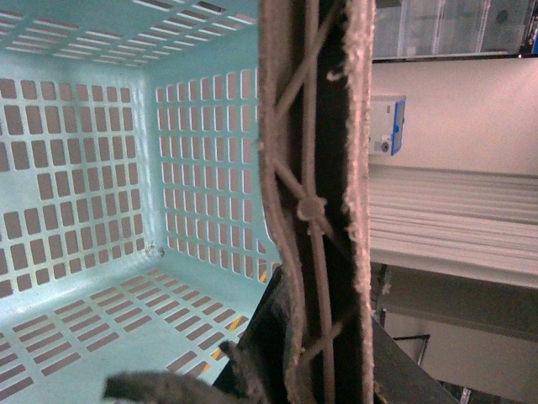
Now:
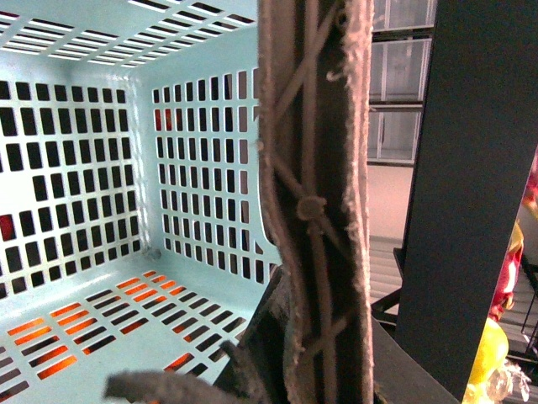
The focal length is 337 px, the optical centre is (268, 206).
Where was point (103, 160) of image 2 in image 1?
[108, 158]
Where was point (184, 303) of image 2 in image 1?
[187, 301]
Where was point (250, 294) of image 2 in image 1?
[252, 292]
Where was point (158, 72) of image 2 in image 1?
[162, 71]
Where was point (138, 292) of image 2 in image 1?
[141, 290]
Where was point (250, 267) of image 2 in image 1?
[252, 266]
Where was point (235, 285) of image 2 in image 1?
[238, 284]
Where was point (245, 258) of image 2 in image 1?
[247, 257]
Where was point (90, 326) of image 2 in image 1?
[94, 323]
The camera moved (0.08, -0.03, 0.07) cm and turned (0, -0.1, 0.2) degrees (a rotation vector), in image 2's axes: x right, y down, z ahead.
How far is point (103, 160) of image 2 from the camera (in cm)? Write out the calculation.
Same point in image 1: (108, 158)
Lens distortion: small
Without the rotation = (108, 158) rotated by (0, 0.1, -0.2) degrees = (109, 159)
Parallax in x = 109 - 103 = 6 px, too small to triangulate
Estimated depth ~ 32.4 cm
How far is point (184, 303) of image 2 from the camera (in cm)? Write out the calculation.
Same point in image 1: (187, 301)
Lens distortion: small
Without the rotation = (187, 301) rotated by (0, 0.1, -0.2) degrees = (188, 301)
Parallax in x = 188 - 184 = 4 px, too small to triangulate
Estimated depth ~ 31.9 cm
